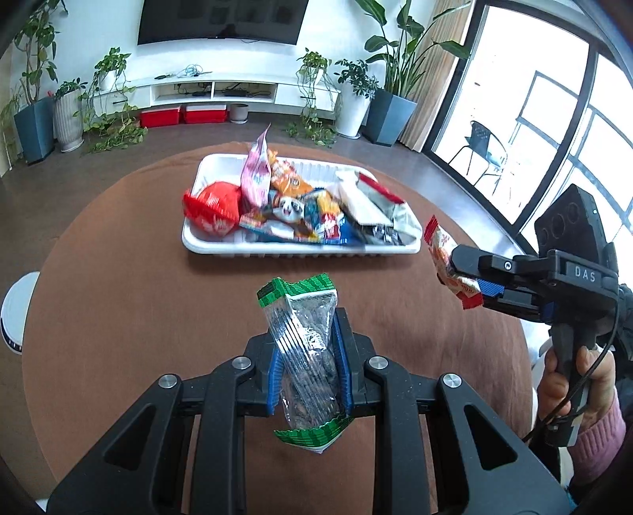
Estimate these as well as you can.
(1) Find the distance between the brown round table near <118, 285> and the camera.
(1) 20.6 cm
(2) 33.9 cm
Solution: 1
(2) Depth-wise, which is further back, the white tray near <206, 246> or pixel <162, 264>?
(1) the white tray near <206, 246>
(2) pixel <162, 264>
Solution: 2
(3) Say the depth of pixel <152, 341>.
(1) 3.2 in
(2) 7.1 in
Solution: 2
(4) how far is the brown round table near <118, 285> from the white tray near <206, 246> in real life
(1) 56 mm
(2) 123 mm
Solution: 2
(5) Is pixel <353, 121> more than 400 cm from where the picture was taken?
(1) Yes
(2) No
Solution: 2
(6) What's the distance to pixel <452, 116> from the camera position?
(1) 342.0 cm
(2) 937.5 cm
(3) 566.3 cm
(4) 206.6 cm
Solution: 4
